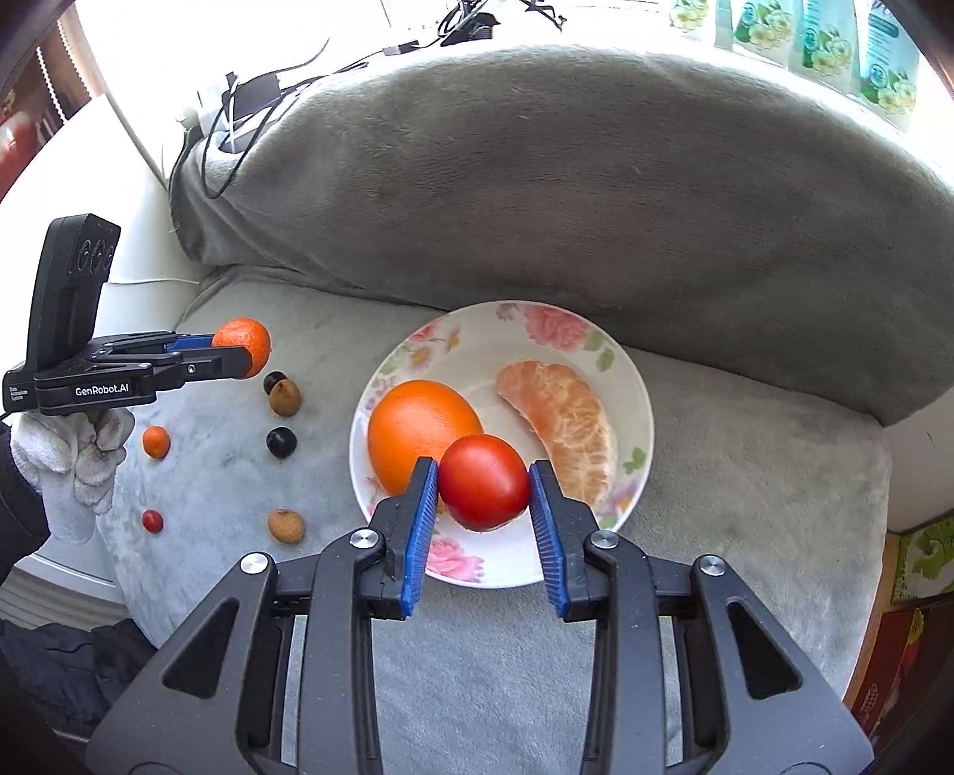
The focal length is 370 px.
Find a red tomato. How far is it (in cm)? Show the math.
Location: (483, 481)
Edge pixels: (458, 439), (507, 523)
Span in the image = sqrt((507 - 458)**2 + (523 - 439)**2) = 97 px
Physical span ~ 3.1 cm
Distance = focal length * physical span / span in the image = 370 * 3.1 / 97 = 11.8 cm
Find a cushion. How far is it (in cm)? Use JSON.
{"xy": [746, 464], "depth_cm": 18.0}
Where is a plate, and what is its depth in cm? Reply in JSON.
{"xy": [625, 381], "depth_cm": 20.1}
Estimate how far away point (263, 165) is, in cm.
19.0
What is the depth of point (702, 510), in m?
0.175
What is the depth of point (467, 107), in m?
0.137
